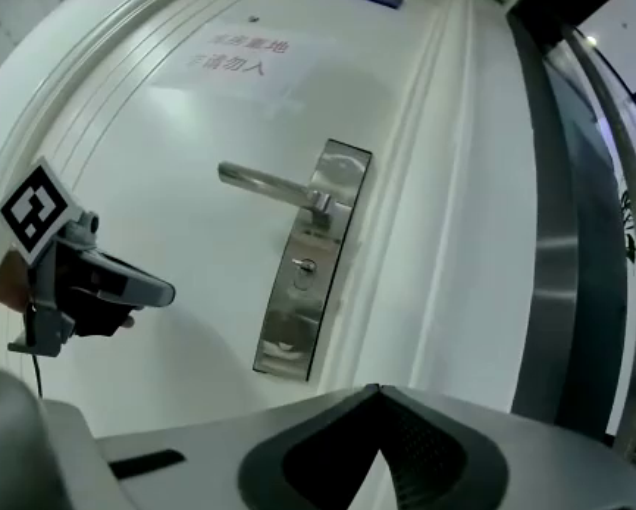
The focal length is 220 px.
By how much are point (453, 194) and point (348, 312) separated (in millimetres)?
205

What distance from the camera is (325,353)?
0.837 feet

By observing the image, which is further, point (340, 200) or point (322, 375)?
point (340, 200)

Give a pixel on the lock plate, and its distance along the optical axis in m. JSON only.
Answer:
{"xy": [312, 259], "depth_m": 0.280}

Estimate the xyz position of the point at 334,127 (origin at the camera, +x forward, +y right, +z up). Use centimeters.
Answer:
(33.8, 1.8, 20.4)

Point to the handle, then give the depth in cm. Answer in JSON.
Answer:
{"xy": [270, 181], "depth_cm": 23.8}

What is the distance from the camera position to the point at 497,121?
0.317 metres

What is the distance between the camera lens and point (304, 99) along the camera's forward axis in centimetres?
35.0

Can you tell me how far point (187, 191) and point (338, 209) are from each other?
0.219 meters

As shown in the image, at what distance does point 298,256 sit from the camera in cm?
28.2

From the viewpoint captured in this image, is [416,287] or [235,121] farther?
[235,121]

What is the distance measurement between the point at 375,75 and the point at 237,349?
0.516 meters

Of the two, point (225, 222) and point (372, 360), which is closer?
point (372, 360)

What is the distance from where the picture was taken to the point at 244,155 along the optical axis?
0.327 metres

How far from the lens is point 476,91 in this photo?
0.305m

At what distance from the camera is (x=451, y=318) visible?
0.242 metres

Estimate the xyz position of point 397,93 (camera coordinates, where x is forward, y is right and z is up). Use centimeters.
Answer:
(36.0, 13.1, 31.1)

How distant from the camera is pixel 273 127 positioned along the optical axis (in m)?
0.337

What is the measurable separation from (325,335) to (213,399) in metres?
0.172
